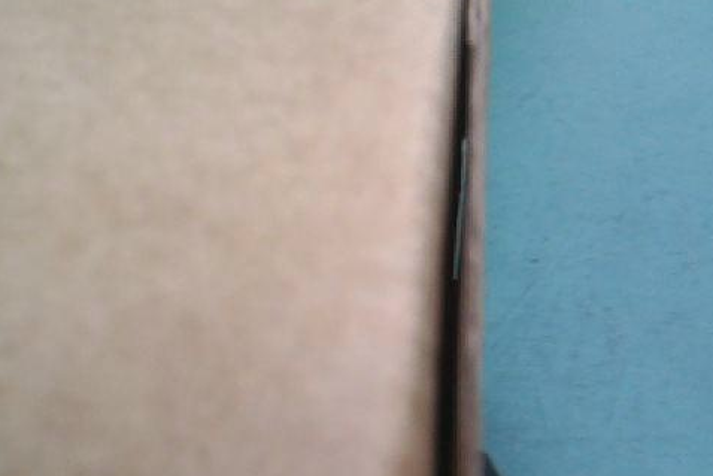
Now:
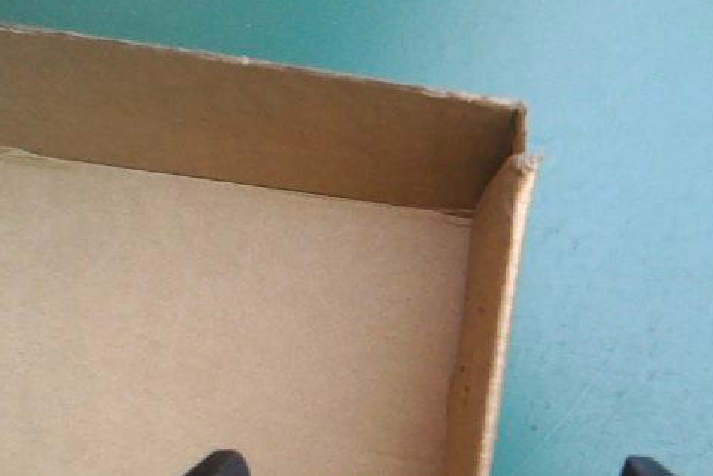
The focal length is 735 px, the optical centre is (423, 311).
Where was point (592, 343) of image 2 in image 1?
[580, 179]
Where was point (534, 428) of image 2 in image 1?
[535, 261]
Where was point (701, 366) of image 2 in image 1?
[693, 183]
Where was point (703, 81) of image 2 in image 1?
out of view
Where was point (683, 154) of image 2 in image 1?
[634, 21]
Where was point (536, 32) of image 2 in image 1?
out of view
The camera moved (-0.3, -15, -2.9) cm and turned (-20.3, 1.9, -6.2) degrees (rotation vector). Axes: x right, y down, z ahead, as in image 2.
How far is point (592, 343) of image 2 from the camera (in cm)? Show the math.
Same point in image 1: (580, 179)
Lens distortion: small
With the camera's turn undone = (580, 179) rotated by (20.3, -1.9, 6.2) degrees = (604, -99)
Disparity in y = -99 - 343 = -442 px
Pixels from centre = -99 - 311 = -410 px
Depth = (focal length * move down - pixels from centre * move ahead) / disparity = (735 * (-15) - (-410) * (-2.9)) / (-442) = (-11025 - 1189) / (-442) = -12214 / (-442) = 27.6 cm
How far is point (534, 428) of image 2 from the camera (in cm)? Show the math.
Same point in image 1: (535, 261)
Lens distortion: small
With the camera's turn undone = (535, 261) rotated by (20.3, -1.9, 6.2) degrees = (539, -5)
Disparity in y = -5 - 428 = -433 px
Pixels from centre = -5 - 311 = -316 px
Depth = (focal length * move down - pixels from centre * move ahead) / disparity = (735 * (-15) - (-316) * (-2.9)) / (-433) = (-11025 - 916.4) / (-433) = -11941.4 / (-433) = 27.6 cm
